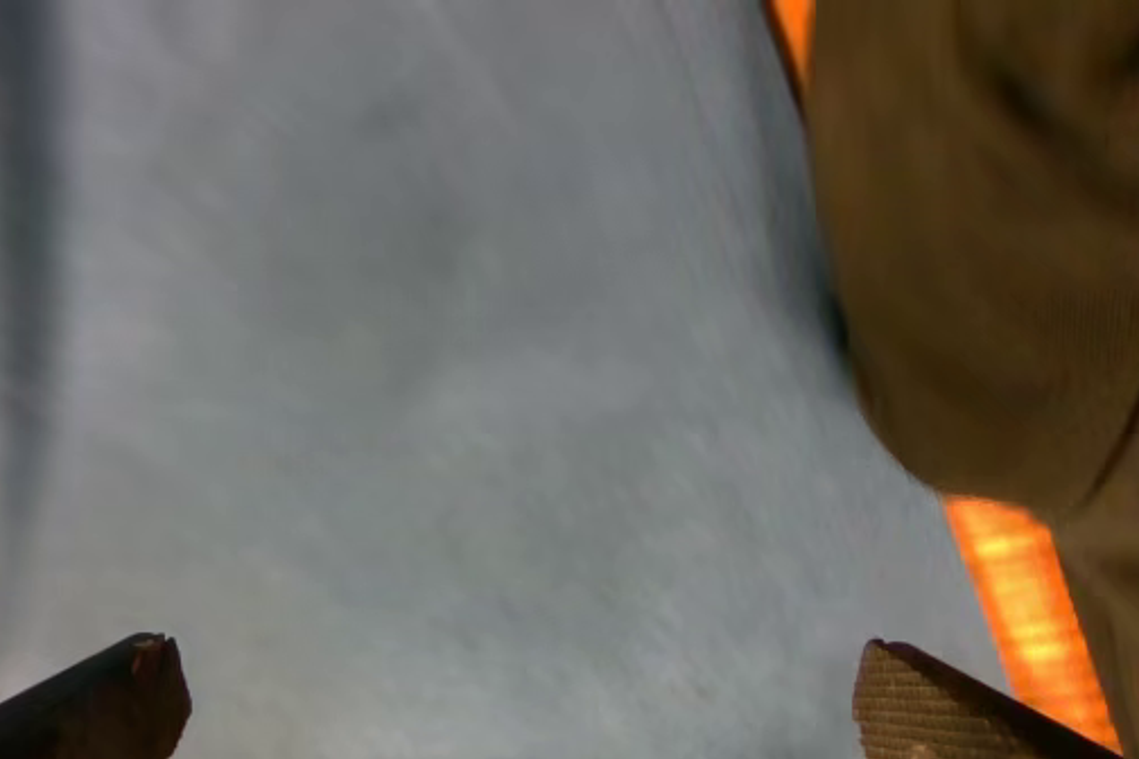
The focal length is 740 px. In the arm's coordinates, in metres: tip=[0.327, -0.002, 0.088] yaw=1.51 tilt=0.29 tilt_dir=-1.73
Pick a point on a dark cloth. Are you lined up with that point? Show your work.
Dark cloth: at (1031, 127)
Spot straight below the gripper: (635, 398)
Gap right in the image ≈ 0.063 m
Gap up in the image ≈ 0.065 m
Image right, in the arm's axes = (cos(yaw), sin(yaw)) = (cos(1.51), sin(1.51)) = (0.061, 0.998)
Image up, in the arm's axes = (-sin(yaw), cos(yaw)) = (-0.998, 0.061)
Move = gap right × image right + gap up × image up = 0.063 × (0.061, 0.998) + 0.065 × (-0.998, 0.061) = (-0.061, 0.067) m
Goal = tip + move = (0.327, -0.002) + (-0.061, 0.067) = (0.266, 0.065) m
Distance to move = √((-0.061)² + 0.067²) = 0.091 m
Lined up (within 0.02 m)? 0.091 ≥ 0.02, so no
